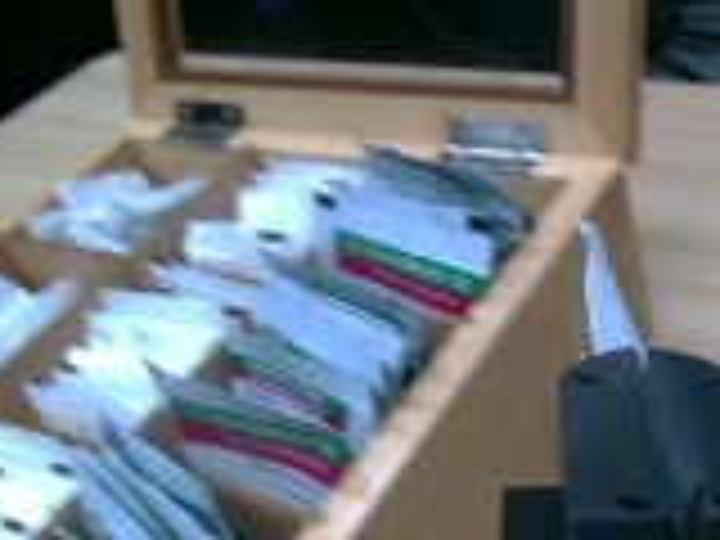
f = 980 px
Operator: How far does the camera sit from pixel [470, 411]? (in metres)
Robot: 0.251 metres.
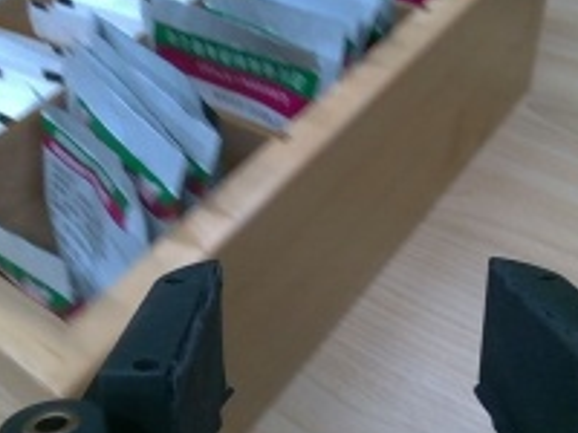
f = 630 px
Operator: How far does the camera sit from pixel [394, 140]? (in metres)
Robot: 0.186 metres.
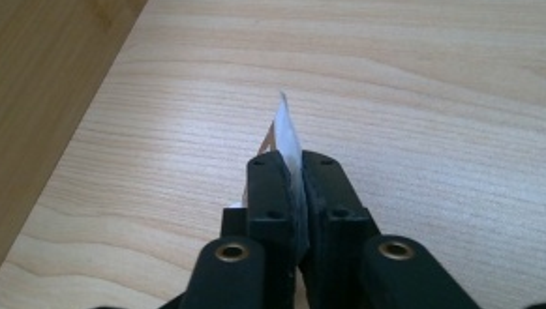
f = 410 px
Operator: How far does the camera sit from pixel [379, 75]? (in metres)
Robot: 0.177 metres.
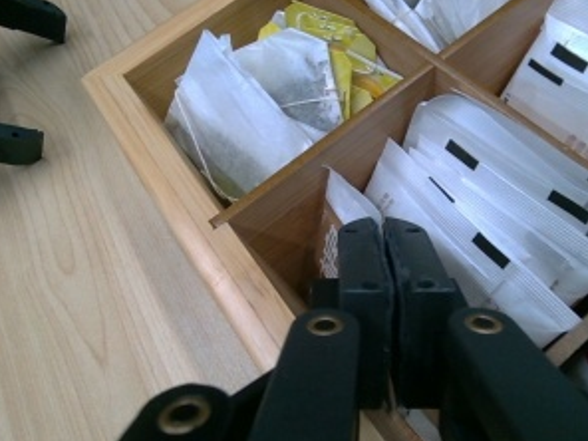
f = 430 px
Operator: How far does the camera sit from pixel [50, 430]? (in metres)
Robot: 0.178 metres.
